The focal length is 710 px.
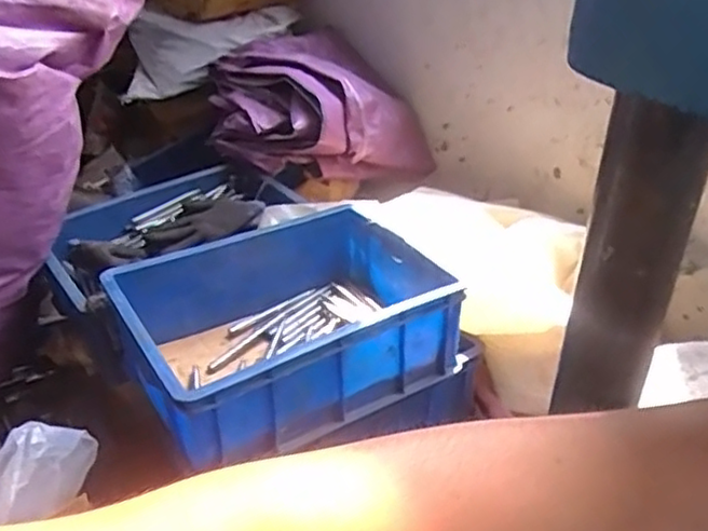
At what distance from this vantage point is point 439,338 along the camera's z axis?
91.3 cm

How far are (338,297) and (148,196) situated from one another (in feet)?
1.329

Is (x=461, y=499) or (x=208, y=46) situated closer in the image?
(x=461, y=499)

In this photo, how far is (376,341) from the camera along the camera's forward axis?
0.858m

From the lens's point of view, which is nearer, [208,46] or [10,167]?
[10,167]

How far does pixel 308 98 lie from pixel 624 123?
836 millimetres

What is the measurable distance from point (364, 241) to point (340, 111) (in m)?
0.253

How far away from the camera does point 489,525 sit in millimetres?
253

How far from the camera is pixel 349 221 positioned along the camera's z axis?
1.057 m

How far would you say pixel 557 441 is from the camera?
0.289 m

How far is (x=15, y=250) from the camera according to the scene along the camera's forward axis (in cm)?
94.2

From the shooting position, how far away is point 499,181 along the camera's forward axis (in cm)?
132.5

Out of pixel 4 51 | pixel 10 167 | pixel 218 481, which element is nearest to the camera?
pixel 218 481

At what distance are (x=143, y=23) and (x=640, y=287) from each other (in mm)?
1225

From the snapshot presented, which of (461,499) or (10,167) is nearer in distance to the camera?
(461,499)

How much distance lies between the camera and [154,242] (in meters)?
1.147

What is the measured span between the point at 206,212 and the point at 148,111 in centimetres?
43.8

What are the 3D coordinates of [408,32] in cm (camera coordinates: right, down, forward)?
(11.0, -47.0, 143.7)

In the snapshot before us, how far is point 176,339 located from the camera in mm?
1026

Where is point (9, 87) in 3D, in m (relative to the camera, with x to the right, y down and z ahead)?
(-0.379, -0.195, 0.781)

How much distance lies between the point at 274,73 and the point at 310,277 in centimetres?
41.9

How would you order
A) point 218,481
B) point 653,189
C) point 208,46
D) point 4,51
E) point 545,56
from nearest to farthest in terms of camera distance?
point 218,481, point 653,189, point 4,51, point 545,56, point 208,46

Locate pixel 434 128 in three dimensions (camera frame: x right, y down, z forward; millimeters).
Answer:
(158, -268, 1398)
